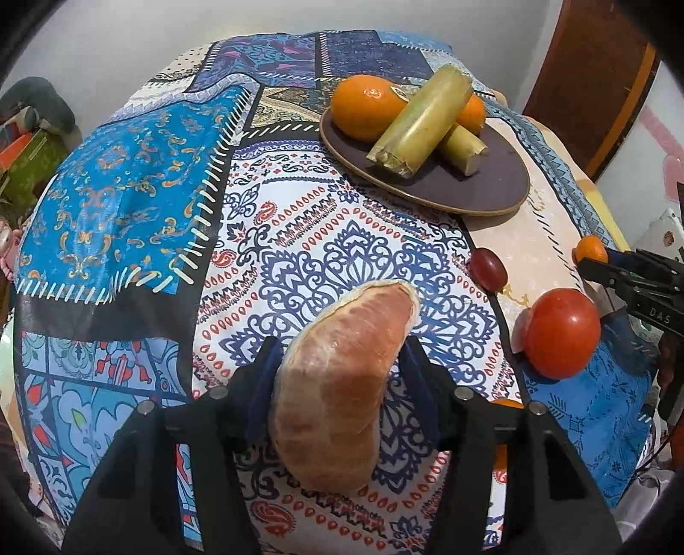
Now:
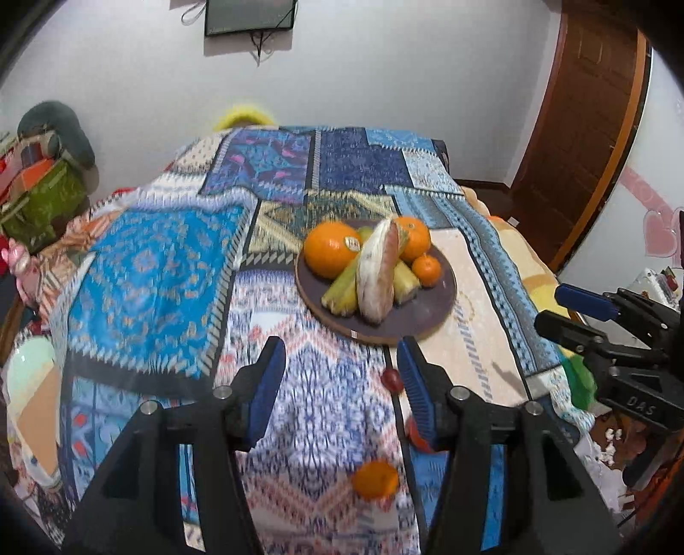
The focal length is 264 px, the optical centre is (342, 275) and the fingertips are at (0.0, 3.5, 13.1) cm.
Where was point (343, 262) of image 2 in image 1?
[391, 111]
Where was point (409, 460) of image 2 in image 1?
[527, 395]
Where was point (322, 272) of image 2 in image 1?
[360, 131]
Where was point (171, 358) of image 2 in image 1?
[133, 269]
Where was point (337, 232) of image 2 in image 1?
[376, 82]
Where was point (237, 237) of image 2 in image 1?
[236, 114]
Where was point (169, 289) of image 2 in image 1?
[140, 179]
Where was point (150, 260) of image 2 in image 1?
[119, 153]
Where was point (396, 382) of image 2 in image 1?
[495, 272]
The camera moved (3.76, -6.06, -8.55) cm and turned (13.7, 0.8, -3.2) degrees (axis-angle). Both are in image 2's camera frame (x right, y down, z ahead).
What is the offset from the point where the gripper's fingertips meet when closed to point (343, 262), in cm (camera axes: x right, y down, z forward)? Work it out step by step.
In image 1: (391, 111)
Lens distortion: too large to triangulate
Estimated depth ≈ 27.6 cm
Right of the camera = (x − centre x) × depth ÷ focal length = (343 − 342) × 27.6 ÷ 264 = 0.1 cm
Down from the camera = (y − centre y) × depth ÷ focal length = (262 − 275) × 27.6 ÷ 264 = -1.4 cm
From the fingertips = (right, down, depth) − fingertips = (0.1, -1.4, 27.6) − (0.0, 3.5, 13.1) = (0.1, -4.9, 14.5) cm
Would the fingertips close on that exact spot? no
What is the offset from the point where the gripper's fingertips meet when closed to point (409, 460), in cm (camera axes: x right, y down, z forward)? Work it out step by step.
In image 1: (527, 395)
Lens distortion: too large to triangulate
Estimated depth ≈ 17.3 cm
Right of the camera ≈ 5.5 cm
Down from the camera ≈ 15.3 cm
From the fingertips = (right, down, depth) − fingertips = (5.5, 15.3, 17.3) − (0.0, 3.5, 13.1) = (5.5, 11.8, 4.2) cm
Would the fingertips close on that exact spot? no
